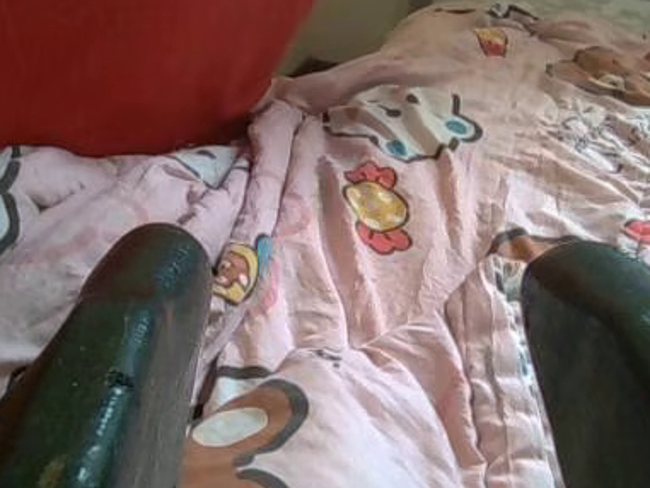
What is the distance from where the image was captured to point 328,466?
34.3cm

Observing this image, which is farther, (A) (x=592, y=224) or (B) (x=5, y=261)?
(A) (x=592, y=224)

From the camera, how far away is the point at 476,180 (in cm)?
76.8

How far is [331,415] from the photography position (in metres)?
0.387

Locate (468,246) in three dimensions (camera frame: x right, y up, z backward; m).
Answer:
(0.137, -0.003, -0.661)

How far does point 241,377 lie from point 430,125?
0.456 metres

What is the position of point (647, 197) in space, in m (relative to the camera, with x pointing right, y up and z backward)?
(0.363, 0.053, -0.772)

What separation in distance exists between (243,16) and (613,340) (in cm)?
65.5

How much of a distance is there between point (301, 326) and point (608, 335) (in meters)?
0.491

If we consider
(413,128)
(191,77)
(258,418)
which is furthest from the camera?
(413,128)

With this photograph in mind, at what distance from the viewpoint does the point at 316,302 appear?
573mm

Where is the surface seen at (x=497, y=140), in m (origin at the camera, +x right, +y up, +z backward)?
(0.210, 0.126, -0.838)

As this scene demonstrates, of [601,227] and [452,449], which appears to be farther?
[601,227]

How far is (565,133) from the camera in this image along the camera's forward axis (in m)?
0.867

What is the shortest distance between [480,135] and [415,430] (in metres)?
0.504

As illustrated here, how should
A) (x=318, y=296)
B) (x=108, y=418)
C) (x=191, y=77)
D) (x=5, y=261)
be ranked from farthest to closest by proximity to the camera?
(x=191, y=77), (x=318, y=296), (x=5, y=261), (x=108, y=418)

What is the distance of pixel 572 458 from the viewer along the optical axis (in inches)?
3.56

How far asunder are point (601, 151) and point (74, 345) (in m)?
0.869

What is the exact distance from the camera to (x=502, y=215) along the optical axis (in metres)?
0.713

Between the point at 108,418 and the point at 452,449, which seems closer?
the point at 108,418

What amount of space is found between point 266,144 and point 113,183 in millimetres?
206

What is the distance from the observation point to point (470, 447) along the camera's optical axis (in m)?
0.458

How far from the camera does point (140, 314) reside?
0.075m
